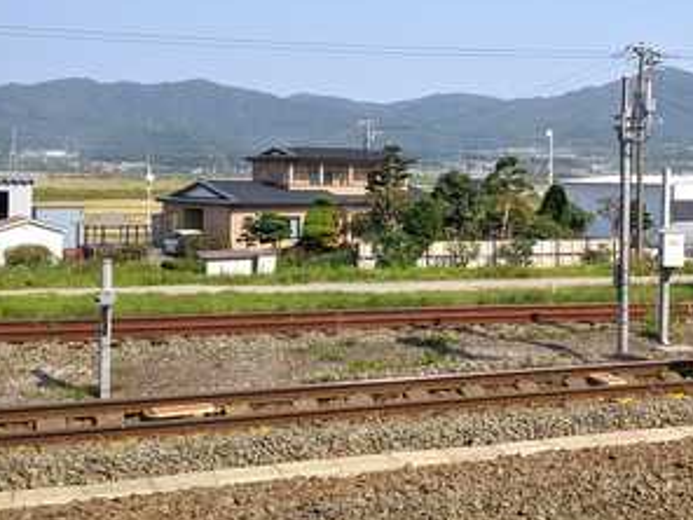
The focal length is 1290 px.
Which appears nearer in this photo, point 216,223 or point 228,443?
point 228,443

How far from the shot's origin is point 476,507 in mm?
8958

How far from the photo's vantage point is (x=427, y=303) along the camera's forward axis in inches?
944

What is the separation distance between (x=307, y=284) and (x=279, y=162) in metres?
40.2

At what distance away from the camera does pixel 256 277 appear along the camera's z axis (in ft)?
98.4

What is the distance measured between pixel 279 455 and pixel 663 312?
8.03m

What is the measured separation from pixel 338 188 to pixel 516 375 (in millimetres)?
55568

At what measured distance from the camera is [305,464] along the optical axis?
10651 millimetres

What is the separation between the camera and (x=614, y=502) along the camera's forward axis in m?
9.02

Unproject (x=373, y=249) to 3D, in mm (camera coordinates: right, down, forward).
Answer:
(858, -332, 40480)

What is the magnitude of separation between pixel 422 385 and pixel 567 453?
9.63ft

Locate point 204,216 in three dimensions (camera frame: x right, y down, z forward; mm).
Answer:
(-6191, -1945, 57938)

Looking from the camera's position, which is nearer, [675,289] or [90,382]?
[90,382]

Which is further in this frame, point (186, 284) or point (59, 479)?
point (186, 284)

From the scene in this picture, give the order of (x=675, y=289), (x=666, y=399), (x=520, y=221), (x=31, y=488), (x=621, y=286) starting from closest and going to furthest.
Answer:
1. (x=31, y=488)
2. (x=666, y=399)
3. (x=621, y=286)
4. (x=675, y=289)
5. (x=520, y=221)

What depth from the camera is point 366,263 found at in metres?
39.6

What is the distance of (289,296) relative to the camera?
25.7 m

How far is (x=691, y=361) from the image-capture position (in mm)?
14602

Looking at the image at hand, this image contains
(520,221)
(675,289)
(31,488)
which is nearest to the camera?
(31,488)

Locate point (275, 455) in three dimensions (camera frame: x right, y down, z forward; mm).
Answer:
(-573, 1608, 10922)

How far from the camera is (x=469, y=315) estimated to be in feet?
66.0

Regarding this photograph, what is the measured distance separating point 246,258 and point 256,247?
16.0 m

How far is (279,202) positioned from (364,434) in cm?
4547
